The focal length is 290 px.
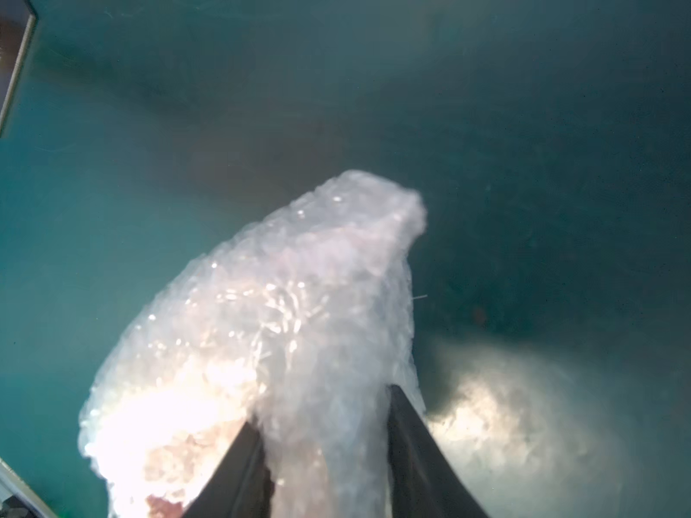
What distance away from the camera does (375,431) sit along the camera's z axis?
0.078 m

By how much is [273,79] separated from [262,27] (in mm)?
29

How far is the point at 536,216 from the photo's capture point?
125mm

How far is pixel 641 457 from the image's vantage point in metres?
0.120

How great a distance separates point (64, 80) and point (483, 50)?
327 mm

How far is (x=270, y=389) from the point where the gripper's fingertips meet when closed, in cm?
3.3

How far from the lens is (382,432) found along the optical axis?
0.262 feet

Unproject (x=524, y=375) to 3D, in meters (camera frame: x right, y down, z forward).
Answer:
(0.075, 0.046, 0.131)

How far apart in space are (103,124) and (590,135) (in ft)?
1.013

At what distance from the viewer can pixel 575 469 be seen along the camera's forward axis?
0.418 feet

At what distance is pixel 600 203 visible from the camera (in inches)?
4.63

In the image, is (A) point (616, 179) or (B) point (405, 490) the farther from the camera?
(A) point (616, 179)

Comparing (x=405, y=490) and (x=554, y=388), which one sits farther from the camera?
(x=554, y=388)

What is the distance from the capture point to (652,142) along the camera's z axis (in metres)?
0.111

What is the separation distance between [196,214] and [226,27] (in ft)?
0.357

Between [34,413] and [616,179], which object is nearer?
[616,179]

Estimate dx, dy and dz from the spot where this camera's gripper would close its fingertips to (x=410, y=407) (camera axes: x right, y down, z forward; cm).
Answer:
(2.6, -0.9, -1.1)

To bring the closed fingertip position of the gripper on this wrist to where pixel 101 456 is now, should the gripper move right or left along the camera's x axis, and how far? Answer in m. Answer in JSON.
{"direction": "left", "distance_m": 0.071}

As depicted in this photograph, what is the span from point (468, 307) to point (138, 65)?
26.3 cm

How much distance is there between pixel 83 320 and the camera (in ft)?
0.790

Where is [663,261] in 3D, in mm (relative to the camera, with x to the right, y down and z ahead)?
(112, 1, 113)

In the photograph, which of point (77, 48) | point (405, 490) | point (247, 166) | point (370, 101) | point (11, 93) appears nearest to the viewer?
point (405, 490)

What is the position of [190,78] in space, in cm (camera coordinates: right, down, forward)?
(-10.2, -11.1, 18.0)

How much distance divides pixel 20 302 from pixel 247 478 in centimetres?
39.9

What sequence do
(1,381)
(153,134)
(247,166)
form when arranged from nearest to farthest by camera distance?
(247,166) < (153,134) < (1,381)

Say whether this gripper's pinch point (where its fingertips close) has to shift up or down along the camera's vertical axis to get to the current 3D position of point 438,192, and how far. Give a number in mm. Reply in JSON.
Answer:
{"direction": "up", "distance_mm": 77}

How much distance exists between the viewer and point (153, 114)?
0.638 feet
